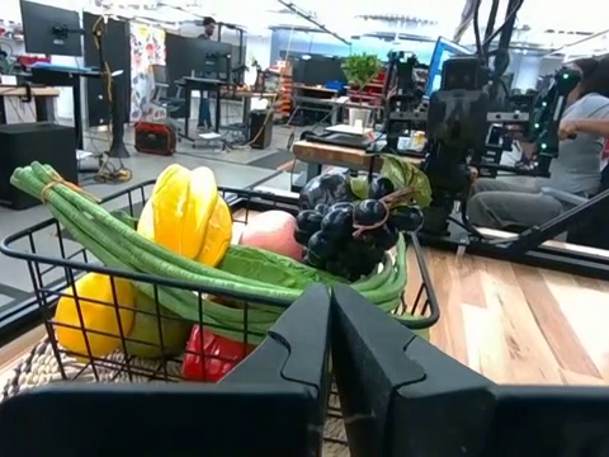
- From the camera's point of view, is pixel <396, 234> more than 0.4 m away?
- No.
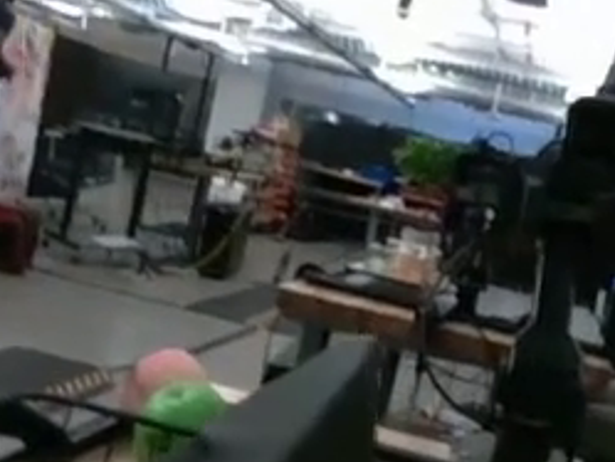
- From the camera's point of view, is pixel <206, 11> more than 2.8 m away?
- Yes.
